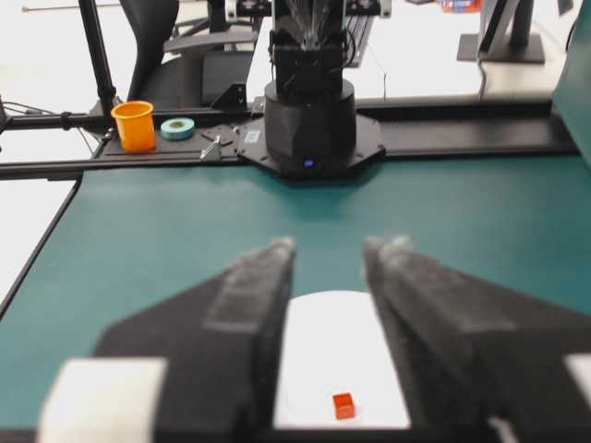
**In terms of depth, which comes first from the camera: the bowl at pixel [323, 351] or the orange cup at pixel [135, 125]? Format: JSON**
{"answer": "bowl"}

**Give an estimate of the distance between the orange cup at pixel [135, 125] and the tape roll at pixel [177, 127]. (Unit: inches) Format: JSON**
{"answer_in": 3.4}

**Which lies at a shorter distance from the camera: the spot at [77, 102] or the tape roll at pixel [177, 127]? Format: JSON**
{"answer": "tape roll at pixel [177, 127]"}

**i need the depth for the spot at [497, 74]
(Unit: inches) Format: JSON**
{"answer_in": 43.7}

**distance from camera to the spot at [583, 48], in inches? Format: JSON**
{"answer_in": 30.2}

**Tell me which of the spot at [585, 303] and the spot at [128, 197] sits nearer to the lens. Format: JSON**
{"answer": "spot at [585, 303]"}

